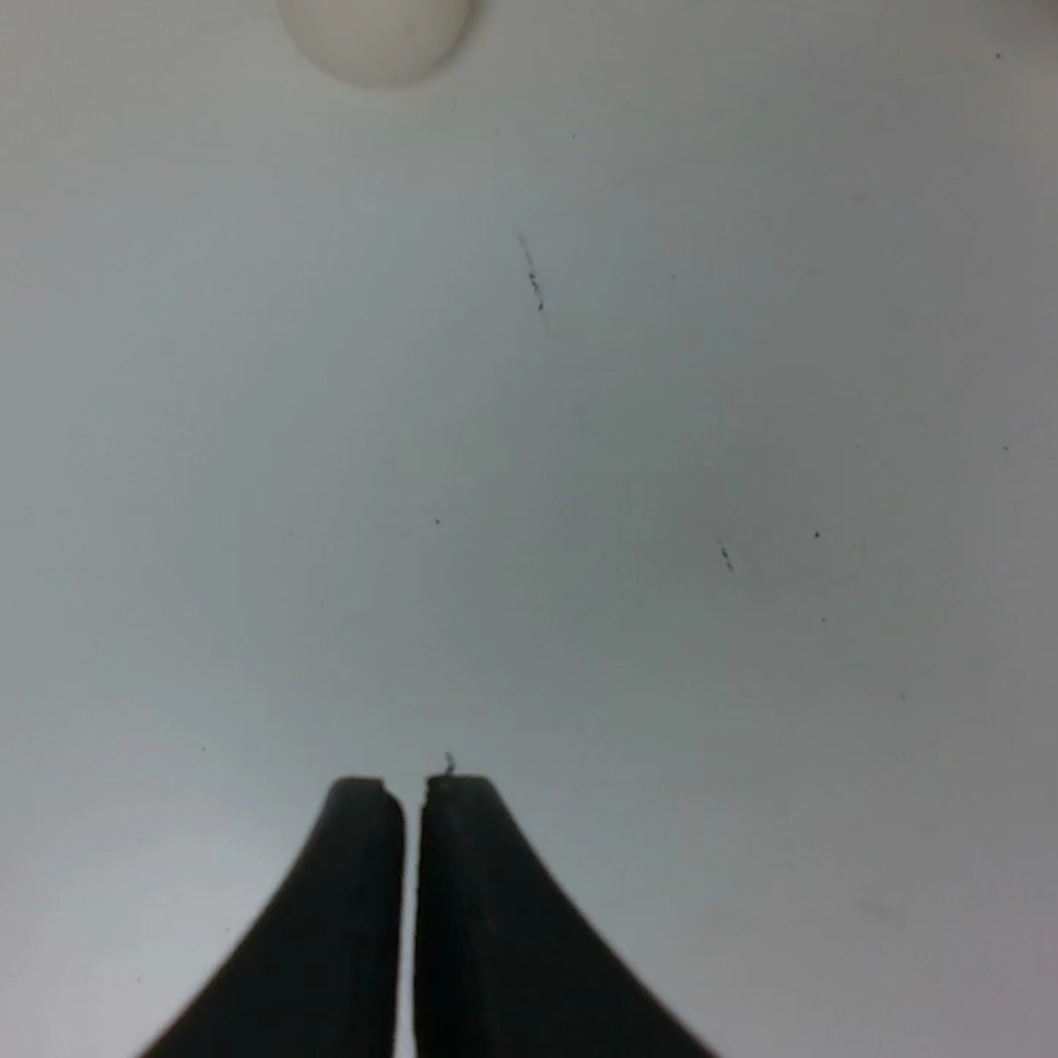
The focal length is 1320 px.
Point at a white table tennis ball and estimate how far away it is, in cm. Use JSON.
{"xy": [378, 56], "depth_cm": 27.4}
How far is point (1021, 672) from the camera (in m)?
0.27
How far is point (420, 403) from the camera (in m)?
0.28
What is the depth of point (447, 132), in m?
0.29
